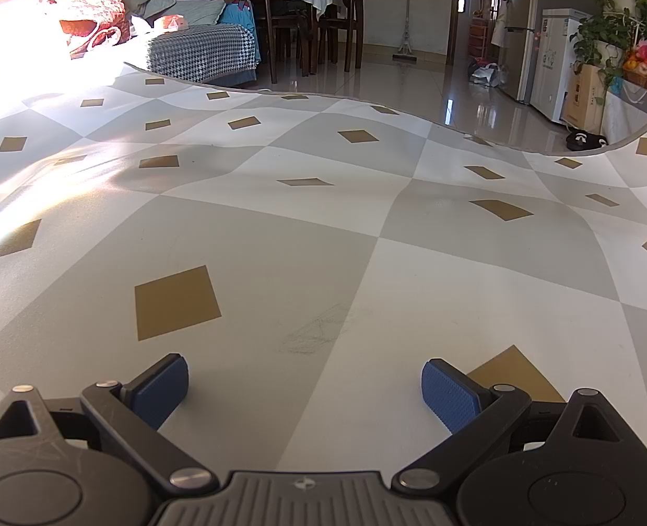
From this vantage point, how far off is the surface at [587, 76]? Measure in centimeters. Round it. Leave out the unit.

150

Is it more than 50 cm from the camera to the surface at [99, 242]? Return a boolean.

false

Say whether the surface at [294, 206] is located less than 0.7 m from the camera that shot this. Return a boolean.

true

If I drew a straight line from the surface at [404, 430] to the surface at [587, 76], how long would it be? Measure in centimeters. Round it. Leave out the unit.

217

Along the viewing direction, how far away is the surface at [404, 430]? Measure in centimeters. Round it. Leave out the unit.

14

